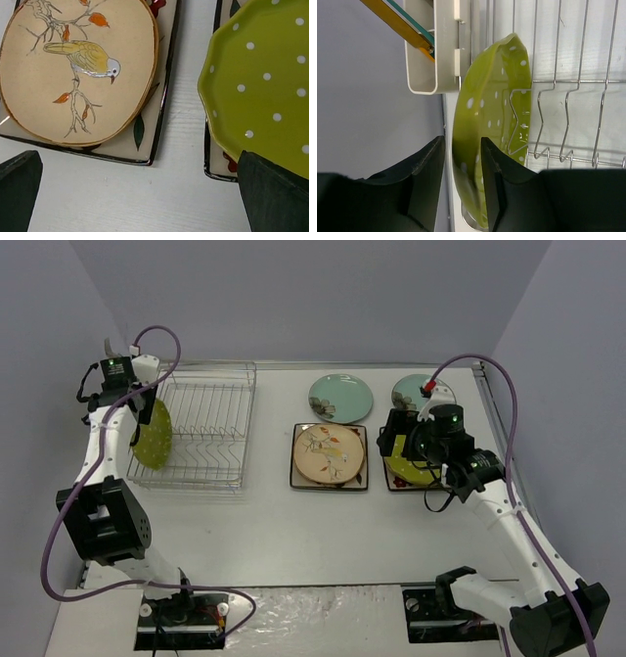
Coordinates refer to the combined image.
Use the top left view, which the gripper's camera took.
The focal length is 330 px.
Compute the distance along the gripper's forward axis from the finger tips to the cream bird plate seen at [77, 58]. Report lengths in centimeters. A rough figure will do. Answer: About 21 cm.
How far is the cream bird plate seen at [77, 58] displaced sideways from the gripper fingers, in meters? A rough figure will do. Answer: 0.07 m to the left.
